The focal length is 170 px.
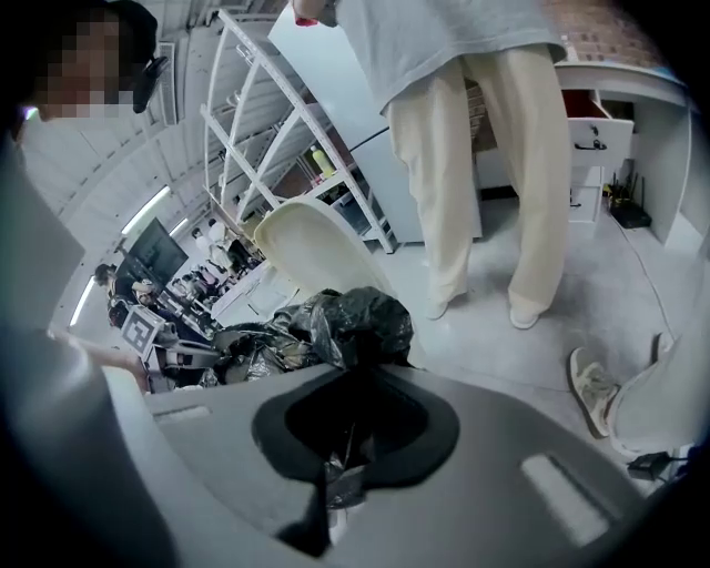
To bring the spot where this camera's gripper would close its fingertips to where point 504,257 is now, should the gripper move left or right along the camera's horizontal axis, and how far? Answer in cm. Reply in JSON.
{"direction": "right", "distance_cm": 67.4}

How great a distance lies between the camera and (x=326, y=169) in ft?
3.004

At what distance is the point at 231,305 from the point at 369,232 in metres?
1.202

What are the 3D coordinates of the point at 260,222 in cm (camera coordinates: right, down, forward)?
(-156.7, -90.7, 236.0)

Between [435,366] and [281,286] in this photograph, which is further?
[281,286]

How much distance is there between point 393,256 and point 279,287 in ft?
3.337

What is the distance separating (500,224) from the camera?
759 mm

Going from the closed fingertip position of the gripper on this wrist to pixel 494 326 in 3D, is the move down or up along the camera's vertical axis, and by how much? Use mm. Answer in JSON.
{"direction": "down", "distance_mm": 113}

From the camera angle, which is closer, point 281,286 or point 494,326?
point 494,326

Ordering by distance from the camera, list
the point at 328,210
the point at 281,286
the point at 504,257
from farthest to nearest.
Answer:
the point at 281,286 → the point at 504,257 → the point at 328,210

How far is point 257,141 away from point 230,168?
434 mm

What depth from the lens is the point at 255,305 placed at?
4.176ft

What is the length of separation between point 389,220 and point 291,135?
33.36 inches

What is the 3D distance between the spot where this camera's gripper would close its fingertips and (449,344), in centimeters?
58.4

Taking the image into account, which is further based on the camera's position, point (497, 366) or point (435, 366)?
point (435, 366)

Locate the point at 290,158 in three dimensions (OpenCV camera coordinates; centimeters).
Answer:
(-68.1, -120.2, 137.6)

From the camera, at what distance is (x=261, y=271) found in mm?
1340

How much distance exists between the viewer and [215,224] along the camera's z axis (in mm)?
2939

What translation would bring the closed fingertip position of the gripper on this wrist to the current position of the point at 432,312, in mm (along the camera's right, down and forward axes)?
(320, 88, 572)

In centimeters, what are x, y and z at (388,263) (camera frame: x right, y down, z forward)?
(19.6, -10.6, 108.9)

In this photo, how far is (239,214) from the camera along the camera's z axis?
7.332 feet

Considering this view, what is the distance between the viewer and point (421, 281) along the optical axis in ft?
2.754

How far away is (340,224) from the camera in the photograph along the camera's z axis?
0.164 m

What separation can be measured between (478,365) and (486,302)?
24.8 cm

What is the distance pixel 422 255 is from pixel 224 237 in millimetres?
4043

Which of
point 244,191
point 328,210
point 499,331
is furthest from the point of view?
point 244,191

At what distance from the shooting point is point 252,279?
1.303m
